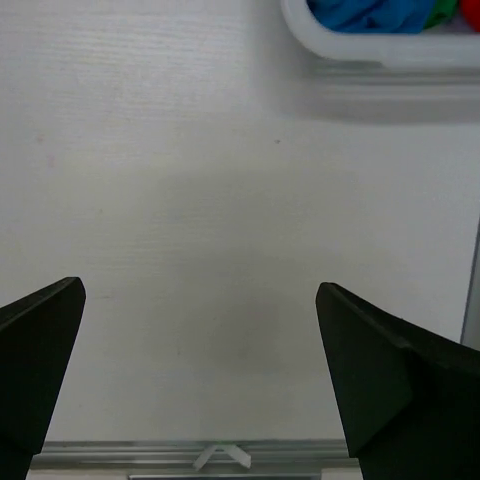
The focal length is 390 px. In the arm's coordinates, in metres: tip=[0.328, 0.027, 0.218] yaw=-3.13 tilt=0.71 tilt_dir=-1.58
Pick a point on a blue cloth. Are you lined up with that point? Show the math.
Blue cloth: at (340, 15)
Going straight down, the gripper lands at: (203, 222)
Gap right in the picture: about 0.097 m
Gap up in the picture: about 0.156 m
Picture right, in the arm's axes = (cos(yaw), sin(yaw)) = (cos(-3.13), sin(-3.13)) = (-1.000, -0.012)
Picture up, in the arm's axes = (-sin(yaw), cos(yaw)) = (0.012, -1.000)
Move = gap right * picture right + gap up * picture up = 0.097 * (-1.000, -0.012) + 0.156 * (0.012, -1.000) = (-0.095, -0.157) m
Target = tip + move = (0.328, 0.027) + (-0.095, -0.157) = (0.233, -0.130) m
Distance to move = sqrt((-0.095)^2 + (-0.157)^2) = 0.184 m
Lined up (within 0.02 m)? 0.184 >= 0.02, so no
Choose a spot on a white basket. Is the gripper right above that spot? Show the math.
White basket: at (436, 49)
Going straight down, the gripper lands at: (203, 222)
Gap right in the picture: about 0.140 m
Gap up in the picture: about 0.120 m
Picture right, in the arm's axes = (cos(yaw), sin(yaw)) = (cos(-3.13), sin(-3.13)) = (-1.000, -0.012)
Picture up, in the arm's axes = (-sin(yaw), cos(yaw)) = (0.012, -1.000)
Move = gap right * picture right + gap up * picture up = 0.140 * (-1.000, -0.012) + 0.120 * (0.012, -1.000) = (-0.139, -0.122) m
Target = tip + move = (0.328, 0.027) + (-0.139, -0.122) = (0.189, -0.095) m
Distance to move = sqrt((-0.139)^2 + (-0.122)^2) = 0.185 m
Lined up (within 0.02 m)? 0.185 >= 0.02, so no
